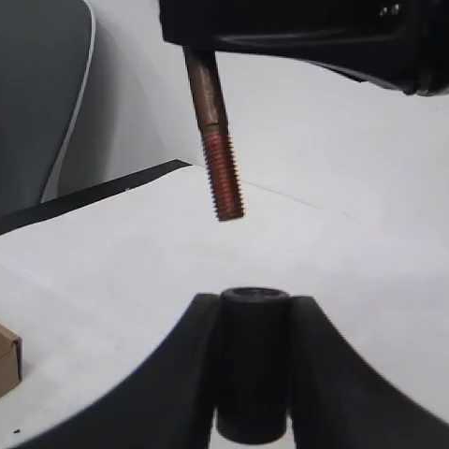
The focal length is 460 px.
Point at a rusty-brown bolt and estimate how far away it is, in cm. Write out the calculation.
Position in the image: (202, 67)
Opposite edges: (198, 51), (232, 219)
Size in the image = sqrt((232 - 198)^2 + (219 - 51)^2) = 171 px
Real size ≈ 4.8 cm
Depth = focal length * real size / size in the image = 460 * 4.8 / 171 = 12.9 cm
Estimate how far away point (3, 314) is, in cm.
41.8
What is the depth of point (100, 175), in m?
0.96
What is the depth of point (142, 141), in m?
0.86
